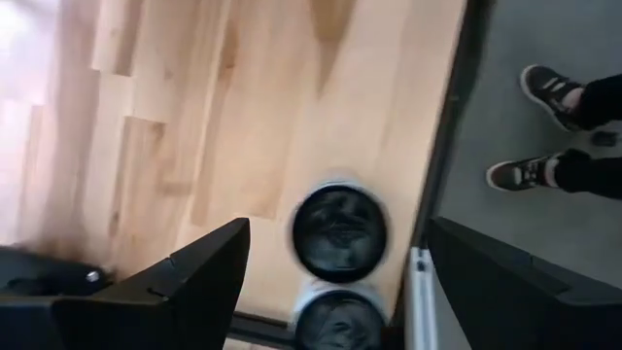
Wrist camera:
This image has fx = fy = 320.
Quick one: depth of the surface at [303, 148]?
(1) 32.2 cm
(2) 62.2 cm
(1)

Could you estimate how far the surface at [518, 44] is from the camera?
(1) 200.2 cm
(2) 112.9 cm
(2)

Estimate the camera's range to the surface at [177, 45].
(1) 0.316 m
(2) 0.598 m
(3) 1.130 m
(1)

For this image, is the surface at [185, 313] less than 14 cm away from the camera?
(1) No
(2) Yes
(2)

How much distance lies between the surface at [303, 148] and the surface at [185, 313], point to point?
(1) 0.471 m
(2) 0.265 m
(2)

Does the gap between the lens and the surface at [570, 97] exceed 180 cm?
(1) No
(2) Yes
(1)

